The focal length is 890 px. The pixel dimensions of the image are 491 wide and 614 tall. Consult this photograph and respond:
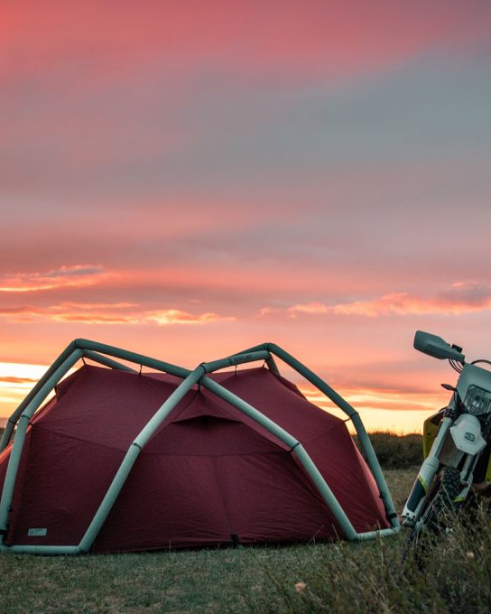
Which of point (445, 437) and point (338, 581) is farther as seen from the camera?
point (445, 437)

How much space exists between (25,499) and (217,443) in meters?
2.54

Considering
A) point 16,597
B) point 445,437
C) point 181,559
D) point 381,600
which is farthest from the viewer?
point 181,559

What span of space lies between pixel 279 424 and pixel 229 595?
164 inches

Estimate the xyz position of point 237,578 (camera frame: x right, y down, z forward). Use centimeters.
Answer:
(-8, 278, 895)

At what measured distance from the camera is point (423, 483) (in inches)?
265

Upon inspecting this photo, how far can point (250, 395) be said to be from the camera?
12.5 m

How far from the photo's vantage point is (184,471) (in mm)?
11155

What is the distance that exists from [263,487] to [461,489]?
5.03m

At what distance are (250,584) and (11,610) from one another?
7.58ft

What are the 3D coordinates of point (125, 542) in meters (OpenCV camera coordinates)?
(-1.48, 2.89, 10.73)

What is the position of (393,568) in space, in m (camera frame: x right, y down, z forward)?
(0.91, 1.62, 5.40)

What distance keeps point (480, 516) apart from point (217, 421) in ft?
21.3

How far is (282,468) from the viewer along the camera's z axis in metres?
11.5

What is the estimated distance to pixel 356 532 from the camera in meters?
11.6

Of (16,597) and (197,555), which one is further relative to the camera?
(197,555)

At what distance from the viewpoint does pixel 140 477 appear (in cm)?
1105

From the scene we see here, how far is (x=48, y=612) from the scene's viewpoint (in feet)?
25.5

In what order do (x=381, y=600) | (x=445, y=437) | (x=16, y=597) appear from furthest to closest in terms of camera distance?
(x=16, y=597)
(x=445, y=437)
(x=381, y=600)

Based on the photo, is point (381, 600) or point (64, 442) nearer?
point (381, 600)

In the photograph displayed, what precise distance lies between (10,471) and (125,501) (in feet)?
4.89

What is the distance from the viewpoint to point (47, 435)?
37.8ft

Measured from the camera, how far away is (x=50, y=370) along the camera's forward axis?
1201 cm
